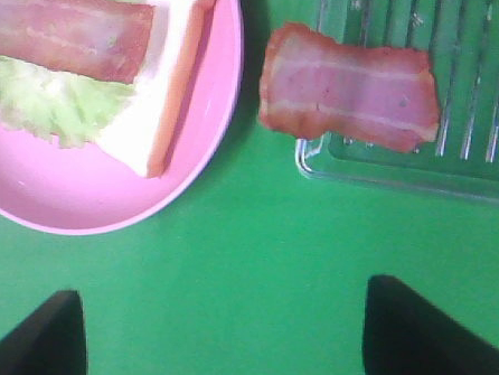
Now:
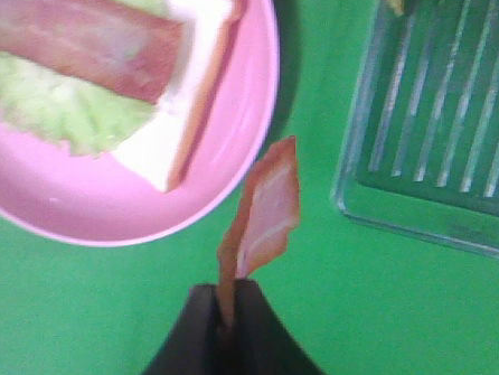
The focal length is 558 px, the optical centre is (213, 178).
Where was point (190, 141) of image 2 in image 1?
[171, 125]
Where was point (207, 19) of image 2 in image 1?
[179, 3]
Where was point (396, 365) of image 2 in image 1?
hidden
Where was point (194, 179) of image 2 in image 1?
[176, 165]
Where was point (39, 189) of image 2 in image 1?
[36, 188]
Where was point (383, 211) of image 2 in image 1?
[365, 182]
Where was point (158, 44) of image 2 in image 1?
[133, 27]
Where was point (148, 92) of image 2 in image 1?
[123, 72]
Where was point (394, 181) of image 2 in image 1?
[372, 150]
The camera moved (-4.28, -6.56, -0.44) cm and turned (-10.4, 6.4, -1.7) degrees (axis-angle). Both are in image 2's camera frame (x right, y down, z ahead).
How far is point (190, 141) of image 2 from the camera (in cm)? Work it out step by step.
Same point in image 1: (171, 125)
Lens distortion: small
With the camera's turn undone = (171, 125) rotated by (10.4, -6.4, 1.7) degrees = (108, 16)
Shift in y = 16 - 141 = -125 px
Pixels from centre = 16 - 178 = -162 px
Depth = (focal length · move down - pixels from centre · move ahead) / shift = (558 · (-6.56) - (-162) · (-0.44)) / (-125) = (-3660.48 - 71.28) / (-125) = -3731.76 / (-125) = 29.9 cm
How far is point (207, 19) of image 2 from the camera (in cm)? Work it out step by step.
Same point in image 1: (179, 3)
Lens distortion: small
With the camera's turn undone = (179, 3) rotated by (10.4, -6.4, 1.7) degrees = (118, -122)
Shift in y = -122 - 19 = -141 px
Pixels from centre = -122 - 178 = -300 px
Depth = (focal length · move down - pixels from centre · move ahead) / shift = (558 · (-6.56) - (-300) · (-0.44)) / (-141) = (-3660.48 - 132) / (-141) = -3792.48 / (-141) = 26.9 cm
